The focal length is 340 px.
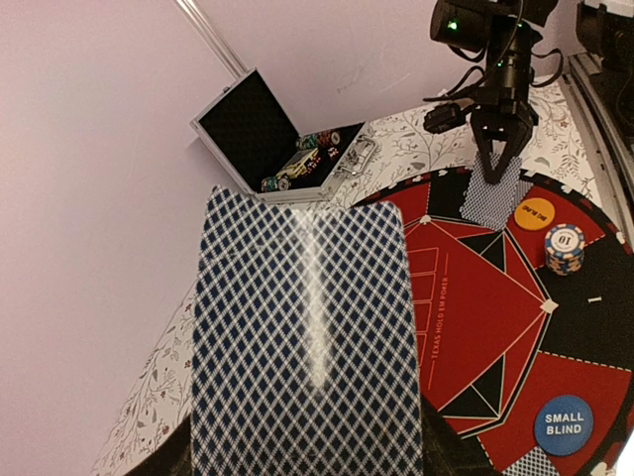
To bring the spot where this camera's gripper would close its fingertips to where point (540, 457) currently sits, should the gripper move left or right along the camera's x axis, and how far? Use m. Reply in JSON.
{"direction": "right", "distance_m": 0.166}

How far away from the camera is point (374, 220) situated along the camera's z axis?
10.1 cm

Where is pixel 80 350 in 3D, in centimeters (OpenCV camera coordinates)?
(-41.3, 20.6, 47.5)

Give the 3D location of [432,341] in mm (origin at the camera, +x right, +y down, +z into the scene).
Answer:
(114, 104, 303)

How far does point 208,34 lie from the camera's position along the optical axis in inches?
28.79

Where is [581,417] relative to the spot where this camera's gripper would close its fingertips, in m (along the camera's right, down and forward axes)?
(0.199, 0.086, 0.077)

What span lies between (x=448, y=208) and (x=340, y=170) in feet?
0.806

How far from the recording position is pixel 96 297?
0.515 metres

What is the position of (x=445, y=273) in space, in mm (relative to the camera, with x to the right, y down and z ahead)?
(142, 43, 348)

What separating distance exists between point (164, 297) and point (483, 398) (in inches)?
23.08

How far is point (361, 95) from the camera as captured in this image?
2.480 ft

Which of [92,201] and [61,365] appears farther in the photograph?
[92,201]

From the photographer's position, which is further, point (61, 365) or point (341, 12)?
point (341, 12)

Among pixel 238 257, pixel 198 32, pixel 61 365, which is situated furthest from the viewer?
pixel 198 32

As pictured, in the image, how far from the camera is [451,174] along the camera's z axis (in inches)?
17.86

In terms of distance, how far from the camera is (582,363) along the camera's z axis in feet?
0.655

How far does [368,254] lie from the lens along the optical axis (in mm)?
94

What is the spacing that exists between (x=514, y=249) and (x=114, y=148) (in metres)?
0.674

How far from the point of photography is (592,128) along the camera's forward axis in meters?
0.342

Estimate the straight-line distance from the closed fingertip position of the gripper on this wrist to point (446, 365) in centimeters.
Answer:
23.0

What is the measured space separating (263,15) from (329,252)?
77.8cm

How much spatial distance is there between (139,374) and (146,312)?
123 millimetres

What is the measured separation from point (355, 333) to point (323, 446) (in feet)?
0.096

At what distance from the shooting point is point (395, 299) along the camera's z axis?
86 millimetres

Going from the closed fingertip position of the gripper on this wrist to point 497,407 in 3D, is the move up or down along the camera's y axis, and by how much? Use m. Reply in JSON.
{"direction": "down", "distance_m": 0.090}

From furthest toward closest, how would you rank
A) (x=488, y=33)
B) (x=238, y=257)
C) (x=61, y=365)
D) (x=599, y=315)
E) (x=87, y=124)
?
(x=87, y=124), (x=61, y=365), (x=488, y=33), (x=599, y=315), (x=238, y=257)

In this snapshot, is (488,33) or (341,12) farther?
(341,12)
